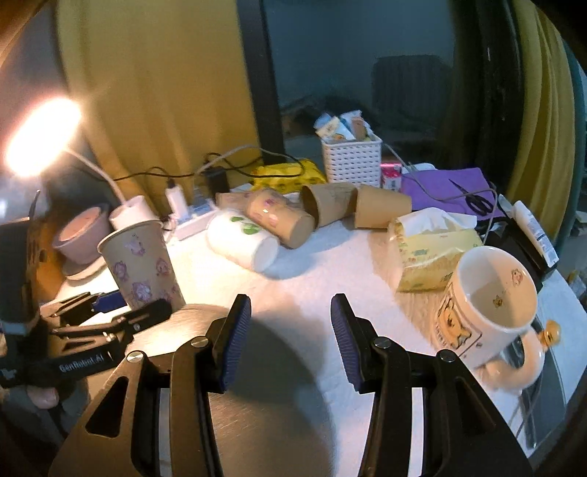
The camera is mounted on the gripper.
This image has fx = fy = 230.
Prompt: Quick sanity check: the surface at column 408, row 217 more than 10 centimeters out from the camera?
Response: Yes.

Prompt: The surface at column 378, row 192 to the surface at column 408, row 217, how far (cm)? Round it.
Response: 8 centimeters.

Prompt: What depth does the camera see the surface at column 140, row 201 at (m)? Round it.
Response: 0.38 meters.

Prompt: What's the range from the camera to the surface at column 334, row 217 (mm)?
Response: 333 millimeters.

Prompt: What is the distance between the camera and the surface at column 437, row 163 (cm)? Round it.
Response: 71 centimeters.

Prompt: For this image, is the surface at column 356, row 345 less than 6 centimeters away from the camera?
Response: No.

